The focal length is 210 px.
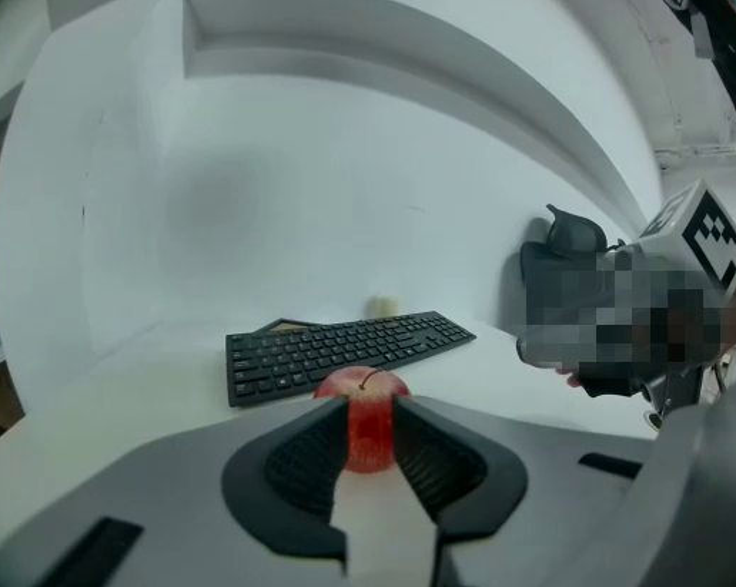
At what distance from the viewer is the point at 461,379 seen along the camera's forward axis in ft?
0.945

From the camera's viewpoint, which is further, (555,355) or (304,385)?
(304,385)

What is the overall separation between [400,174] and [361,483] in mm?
558

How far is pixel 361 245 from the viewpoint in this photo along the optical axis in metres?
0.481

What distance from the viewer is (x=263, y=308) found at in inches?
17.43

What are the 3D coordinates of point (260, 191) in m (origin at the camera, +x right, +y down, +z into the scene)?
(-0.225, -0.212, 0.399)

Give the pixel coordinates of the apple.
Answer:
(364, 391)

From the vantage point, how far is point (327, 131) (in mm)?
410

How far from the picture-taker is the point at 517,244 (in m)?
0.628

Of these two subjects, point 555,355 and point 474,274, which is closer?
point 555,355

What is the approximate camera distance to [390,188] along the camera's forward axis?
47.5 cm

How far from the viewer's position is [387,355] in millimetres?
310

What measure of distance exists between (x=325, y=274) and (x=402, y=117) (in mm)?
439

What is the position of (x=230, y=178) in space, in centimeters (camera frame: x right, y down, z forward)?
(-28.7, -23.8, 37.5)

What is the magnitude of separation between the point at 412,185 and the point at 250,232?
15.29 inches

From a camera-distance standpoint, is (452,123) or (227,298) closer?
(227,298)

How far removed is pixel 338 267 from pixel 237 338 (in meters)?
0.263

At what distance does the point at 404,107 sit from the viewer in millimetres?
443
